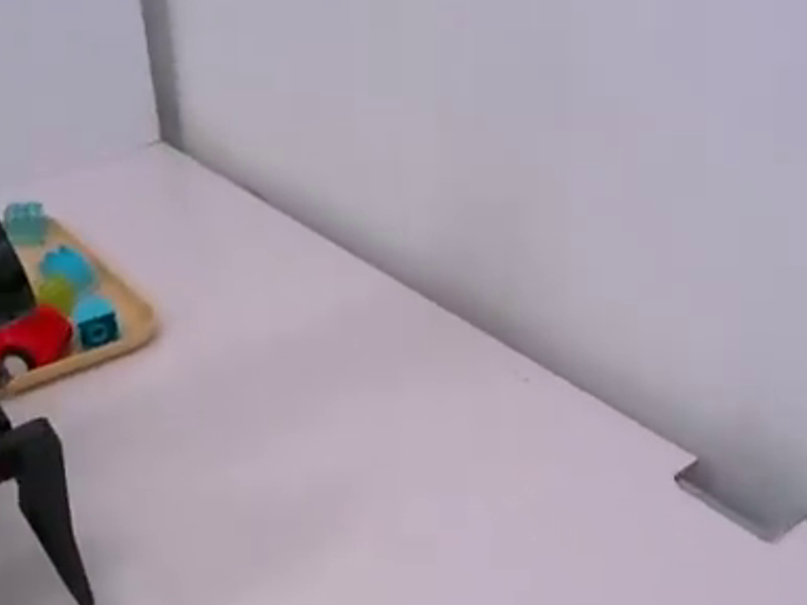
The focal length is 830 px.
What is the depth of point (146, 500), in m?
0.49
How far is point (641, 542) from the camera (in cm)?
44.7
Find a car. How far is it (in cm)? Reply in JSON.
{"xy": [32, 342], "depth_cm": 57.8}
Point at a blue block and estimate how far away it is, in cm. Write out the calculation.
Position in the image: (64, 264)
Endpoints: (45, 256), (95, 278)
Apparent size = √((95 − 45)² + (278 − 256)²) = 55 px
Actual size ≈ 4.3 cm
Distance = focal length × actual size ÷ apparent size = 830 × 4.3 ÷ 55 = 64.9 cm
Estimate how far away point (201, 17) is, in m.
0.85
